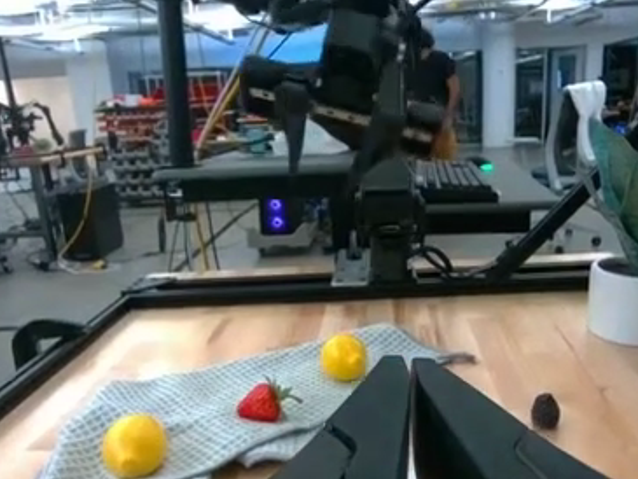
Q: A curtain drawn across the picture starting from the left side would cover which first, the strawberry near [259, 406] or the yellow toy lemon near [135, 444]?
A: the yellow toy lemon
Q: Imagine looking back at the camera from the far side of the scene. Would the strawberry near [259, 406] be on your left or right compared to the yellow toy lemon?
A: left
